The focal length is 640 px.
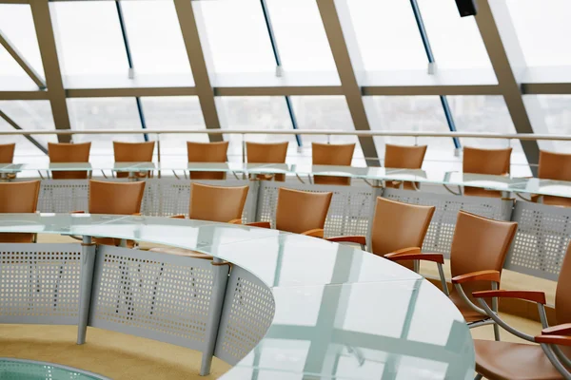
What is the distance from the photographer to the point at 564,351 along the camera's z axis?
3.01 m

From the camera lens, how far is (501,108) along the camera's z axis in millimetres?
10047

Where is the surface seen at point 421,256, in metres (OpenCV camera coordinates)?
(0.83, 0.40, 3.89)

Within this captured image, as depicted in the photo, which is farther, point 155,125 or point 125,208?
point 155,125

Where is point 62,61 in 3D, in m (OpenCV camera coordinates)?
(-4.00, -2.31, 11.47)

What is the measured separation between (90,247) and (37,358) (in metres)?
0.83

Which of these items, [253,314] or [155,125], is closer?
[253,314]

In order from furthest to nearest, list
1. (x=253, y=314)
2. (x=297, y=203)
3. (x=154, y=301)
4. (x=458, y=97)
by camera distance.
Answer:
(x=458, y=97)
(x=297, y=203)
(x=154, y=301)
(x=253, y=314)

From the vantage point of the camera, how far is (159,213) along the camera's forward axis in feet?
22.3

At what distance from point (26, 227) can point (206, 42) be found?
24.0 feet

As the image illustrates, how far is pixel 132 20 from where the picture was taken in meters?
11.2

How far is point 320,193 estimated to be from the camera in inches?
196

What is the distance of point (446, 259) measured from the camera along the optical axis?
228 inches

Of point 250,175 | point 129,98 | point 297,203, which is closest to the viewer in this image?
point 297,203

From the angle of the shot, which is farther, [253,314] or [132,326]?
[132,326]

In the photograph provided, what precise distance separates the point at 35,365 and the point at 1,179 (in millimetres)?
4909

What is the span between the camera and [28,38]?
1134 cm

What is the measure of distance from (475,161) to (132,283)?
4109 millimetres

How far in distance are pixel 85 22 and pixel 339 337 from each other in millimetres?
10322

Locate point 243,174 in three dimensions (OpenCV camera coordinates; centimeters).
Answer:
(-50, -19, 758)

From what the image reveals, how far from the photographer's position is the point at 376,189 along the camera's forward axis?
19.3ft

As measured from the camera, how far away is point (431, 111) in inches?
420

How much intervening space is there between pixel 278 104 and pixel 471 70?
11.4 feet
